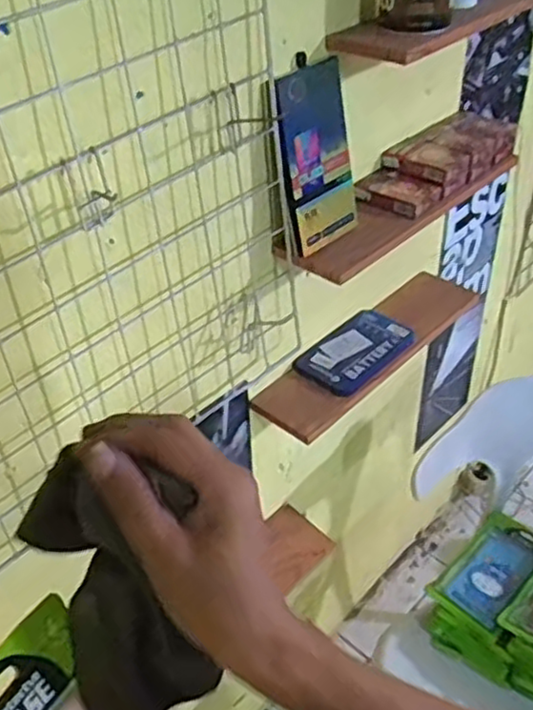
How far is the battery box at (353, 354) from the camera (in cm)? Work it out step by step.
Endpoints: (315, 383), (397, 322)
Physical size ≈ 14.2 cm
Size in the image = √((397 − 315)² + (383 − 322)²) = 102 px
Focal length ≈ 700 px
Depth = focal length × physical size / size in the image = 700 × 14.2 / 102 = 97.5 cm
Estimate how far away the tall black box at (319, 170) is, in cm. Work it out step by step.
Endpoints: (303, 65), (324, 247)
Physical size ≈ 20.1 cm
Size in the image = √((324 − 303)² + (247 − 65)²) = 183 px
Depth = focal length × physical size / size in the image = 700 × 20.1 / 183 = 76.9 cm
